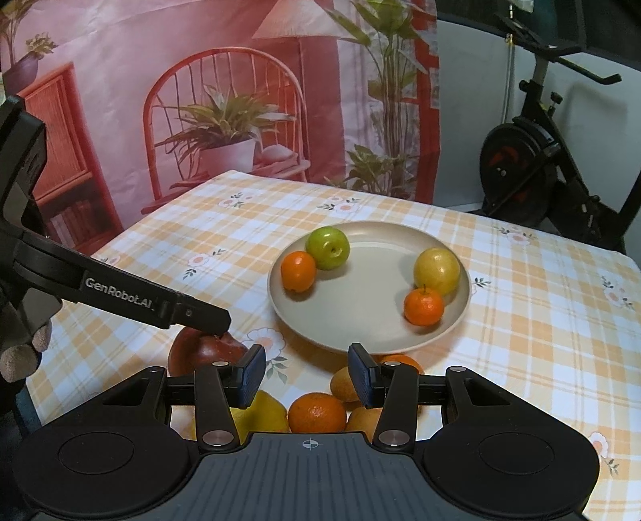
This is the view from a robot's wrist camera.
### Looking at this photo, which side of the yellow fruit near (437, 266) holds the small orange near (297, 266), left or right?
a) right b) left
b)

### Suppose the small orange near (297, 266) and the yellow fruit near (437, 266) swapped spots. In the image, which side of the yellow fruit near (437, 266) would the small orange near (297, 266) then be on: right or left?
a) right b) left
a)

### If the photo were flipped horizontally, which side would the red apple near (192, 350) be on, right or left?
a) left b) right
b)

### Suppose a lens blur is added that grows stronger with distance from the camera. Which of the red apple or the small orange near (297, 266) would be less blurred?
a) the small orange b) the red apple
b)

